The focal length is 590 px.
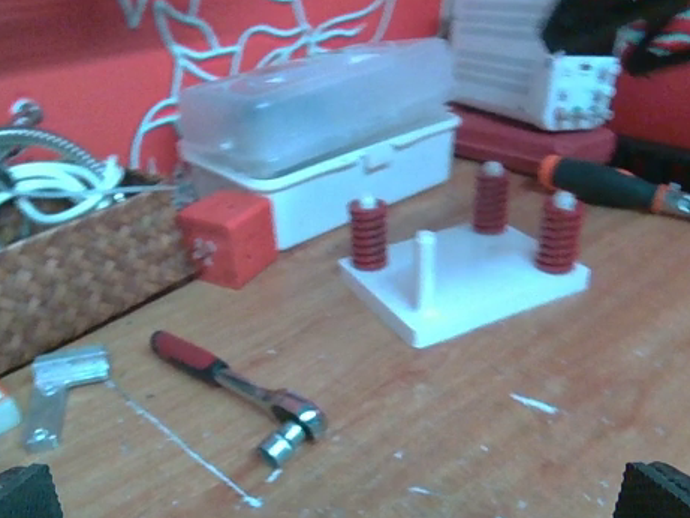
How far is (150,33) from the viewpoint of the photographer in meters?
0.579

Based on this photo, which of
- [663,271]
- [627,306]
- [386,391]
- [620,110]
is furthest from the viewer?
[620,110]

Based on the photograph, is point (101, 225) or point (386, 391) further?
point (101, 225)

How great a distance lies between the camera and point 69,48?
53.6 cm

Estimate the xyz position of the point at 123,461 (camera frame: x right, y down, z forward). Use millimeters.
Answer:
(-124, 114, 318)

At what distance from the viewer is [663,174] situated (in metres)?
0.669

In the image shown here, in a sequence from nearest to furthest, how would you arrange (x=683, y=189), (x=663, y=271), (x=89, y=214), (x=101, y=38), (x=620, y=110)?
(x=89, y=214) < (x=663, y=271) < (x=101, y=38) < (x=683, y=189) < (x=620, y=110)

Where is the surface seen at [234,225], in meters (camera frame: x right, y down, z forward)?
(-0.086, -0.026, 0.455)

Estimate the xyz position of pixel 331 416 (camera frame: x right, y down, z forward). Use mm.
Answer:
(-8, 94, 343)

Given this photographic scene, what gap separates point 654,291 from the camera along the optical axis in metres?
0.446

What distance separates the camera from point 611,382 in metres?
0.358

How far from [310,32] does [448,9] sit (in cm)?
23.1

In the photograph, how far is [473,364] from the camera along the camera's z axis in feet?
1.247

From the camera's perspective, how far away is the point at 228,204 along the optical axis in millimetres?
483

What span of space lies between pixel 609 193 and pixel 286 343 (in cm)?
36.1

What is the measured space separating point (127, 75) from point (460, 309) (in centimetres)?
40.1

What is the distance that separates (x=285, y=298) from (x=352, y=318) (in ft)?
0.202

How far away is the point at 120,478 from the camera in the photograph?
0.308 meters

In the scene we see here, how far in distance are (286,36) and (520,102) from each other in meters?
0.277

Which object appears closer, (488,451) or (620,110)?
(488,451)

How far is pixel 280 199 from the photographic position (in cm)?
50.0

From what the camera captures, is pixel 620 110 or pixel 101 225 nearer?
pixel 101 225

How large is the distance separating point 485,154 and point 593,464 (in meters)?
0.457
